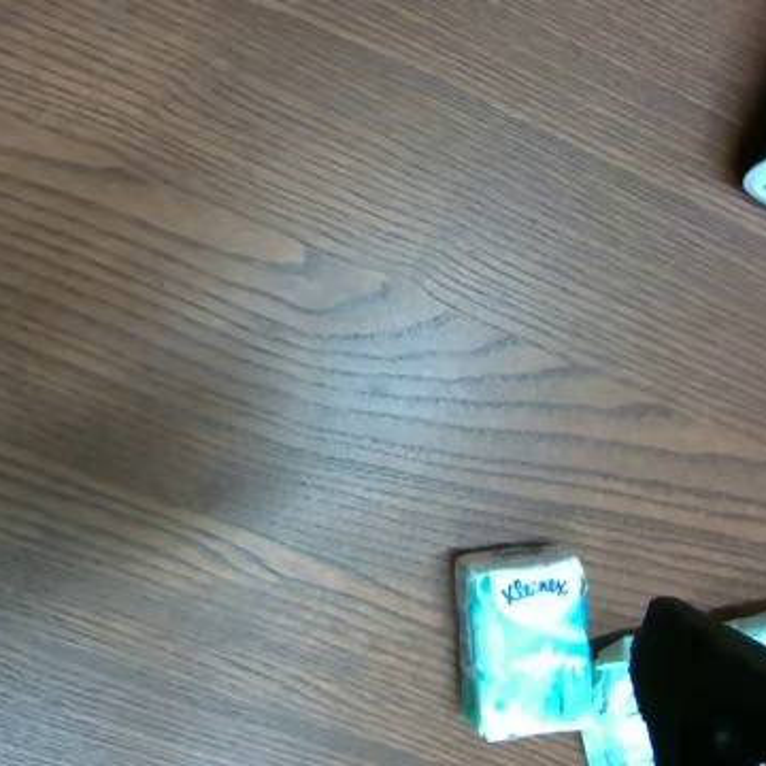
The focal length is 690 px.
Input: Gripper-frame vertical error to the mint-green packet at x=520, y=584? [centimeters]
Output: 12.7 cm down
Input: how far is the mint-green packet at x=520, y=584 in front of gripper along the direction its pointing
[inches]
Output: roughly 5.9 in
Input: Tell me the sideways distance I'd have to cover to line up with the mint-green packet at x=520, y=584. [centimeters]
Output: 9.0 cm right
